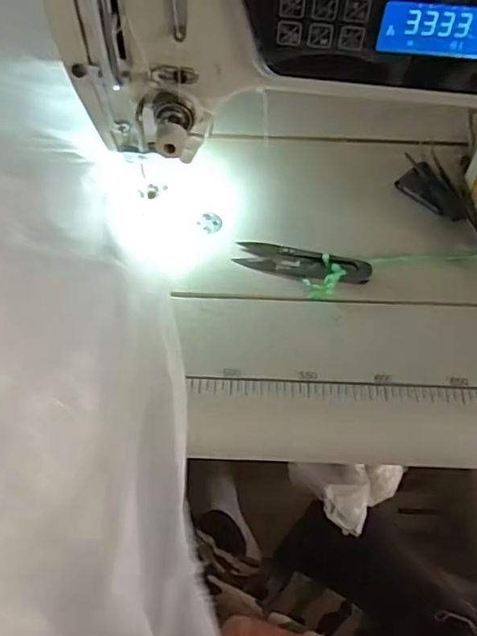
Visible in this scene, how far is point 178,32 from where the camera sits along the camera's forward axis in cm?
29.6

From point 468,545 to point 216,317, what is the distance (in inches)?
27.73

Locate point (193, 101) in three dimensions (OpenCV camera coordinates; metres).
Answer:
(-0.026, -0.125, 0.332)

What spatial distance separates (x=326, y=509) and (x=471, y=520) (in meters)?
0.49

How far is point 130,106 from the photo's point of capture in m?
0.34

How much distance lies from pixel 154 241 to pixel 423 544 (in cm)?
73.3

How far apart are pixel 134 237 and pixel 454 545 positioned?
750 millimetres

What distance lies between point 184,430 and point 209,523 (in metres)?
0.53

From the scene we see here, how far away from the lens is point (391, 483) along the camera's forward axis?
1.718 feet

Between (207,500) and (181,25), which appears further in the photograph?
(207,500)

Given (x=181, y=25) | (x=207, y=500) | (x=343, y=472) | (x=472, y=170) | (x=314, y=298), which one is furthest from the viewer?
(x=207, y=500)

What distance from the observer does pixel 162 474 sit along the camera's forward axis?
0.33m

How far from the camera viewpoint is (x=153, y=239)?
42.5cm

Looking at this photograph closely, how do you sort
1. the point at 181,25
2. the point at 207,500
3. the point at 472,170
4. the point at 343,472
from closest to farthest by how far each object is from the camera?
the point at 181,25 < the point at 472,170 < the point at 343,472 < the point at 207,500

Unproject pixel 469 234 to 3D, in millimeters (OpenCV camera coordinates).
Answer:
(176, -64, 434)

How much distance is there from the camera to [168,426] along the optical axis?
0.34m

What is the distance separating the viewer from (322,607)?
491mm

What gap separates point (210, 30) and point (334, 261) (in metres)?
0.18

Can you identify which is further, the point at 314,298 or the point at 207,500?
the point at 207,500

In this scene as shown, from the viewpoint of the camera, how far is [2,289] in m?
0.21

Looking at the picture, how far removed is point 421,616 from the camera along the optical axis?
449mm

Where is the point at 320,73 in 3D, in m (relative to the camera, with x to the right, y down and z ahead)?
(0.044, -0.131, 0.309)

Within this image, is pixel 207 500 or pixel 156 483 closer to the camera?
pixel 156 483
